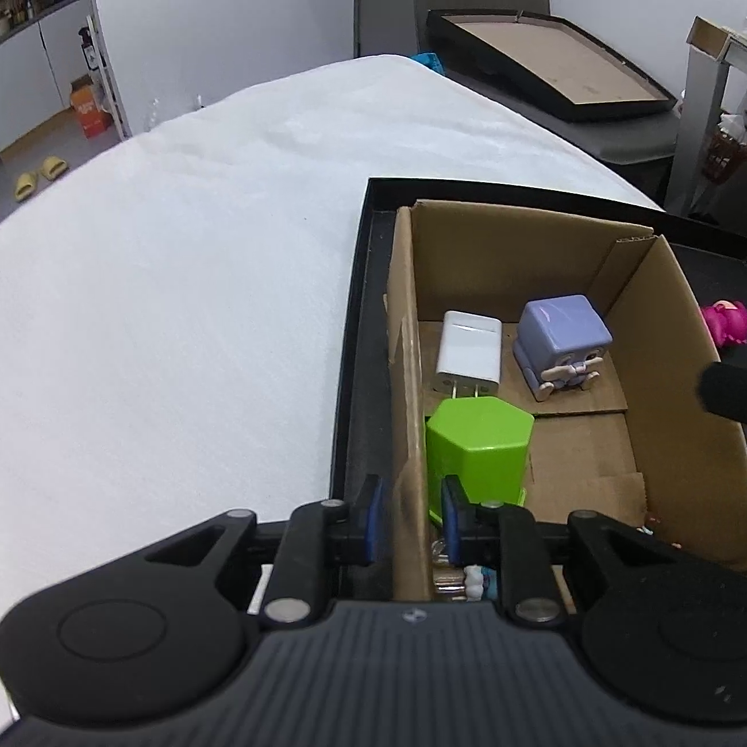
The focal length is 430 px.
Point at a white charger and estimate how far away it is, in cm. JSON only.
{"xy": [469, 357], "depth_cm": 23.4}
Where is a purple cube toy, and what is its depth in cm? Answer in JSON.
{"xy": [562, 345], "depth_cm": 21.5}
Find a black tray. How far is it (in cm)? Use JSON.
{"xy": [354, 322], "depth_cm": 26.2}
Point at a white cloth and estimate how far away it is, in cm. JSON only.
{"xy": [159, 299], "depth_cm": 28.3}
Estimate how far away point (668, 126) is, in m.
0.573
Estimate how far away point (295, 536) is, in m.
0.084
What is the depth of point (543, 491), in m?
0.220
